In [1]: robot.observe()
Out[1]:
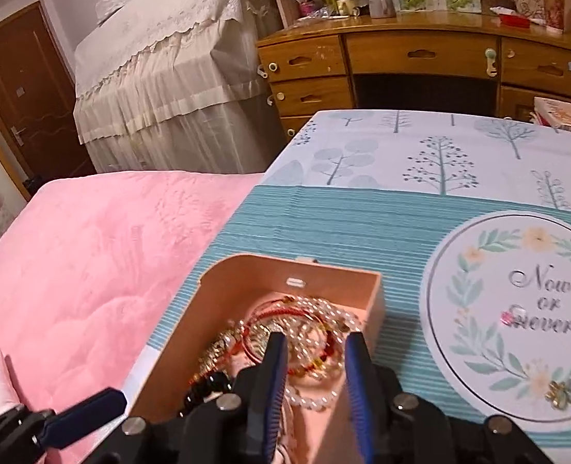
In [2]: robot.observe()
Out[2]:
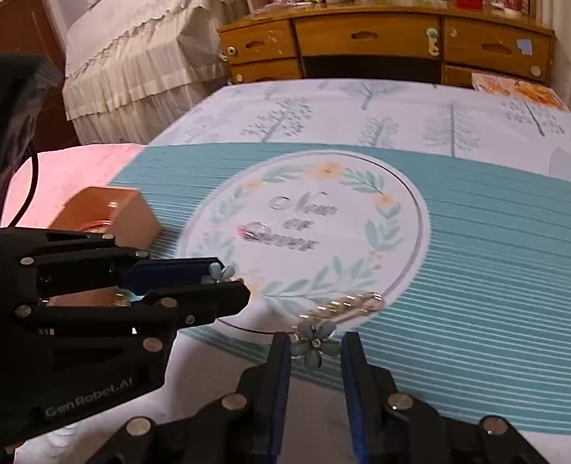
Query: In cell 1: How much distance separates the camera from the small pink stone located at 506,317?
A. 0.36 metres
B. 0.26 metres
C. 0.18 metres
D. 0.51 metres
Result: C.
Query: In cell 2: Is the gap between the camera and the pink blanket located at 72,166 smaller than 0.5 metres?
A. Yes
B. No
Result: B.
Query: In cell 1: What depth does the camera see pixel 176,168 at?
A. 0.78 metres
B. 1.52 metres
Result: B.
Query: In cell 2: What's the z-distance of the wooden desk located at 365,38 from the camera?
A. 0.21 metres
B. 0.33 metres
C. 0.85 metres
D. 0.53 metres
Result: C.
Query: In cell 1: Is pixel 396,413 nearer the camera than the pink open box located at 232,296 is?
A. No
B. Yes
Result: B.
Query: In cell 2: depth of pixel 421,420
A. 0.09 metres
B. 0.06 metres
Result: B.
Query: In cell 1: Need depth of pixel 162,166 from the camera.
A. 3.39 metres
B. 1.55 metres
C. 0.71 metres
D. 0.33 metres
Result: B.
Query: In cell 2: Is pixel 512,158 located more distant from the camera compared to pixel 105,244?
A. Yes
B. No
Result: A.
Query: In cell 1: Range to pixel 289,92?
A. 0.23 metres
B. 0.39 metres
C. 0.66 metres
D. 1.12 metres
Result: D.
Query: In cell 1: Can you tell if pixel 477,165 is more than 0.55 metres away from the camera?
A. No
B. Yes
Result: A.
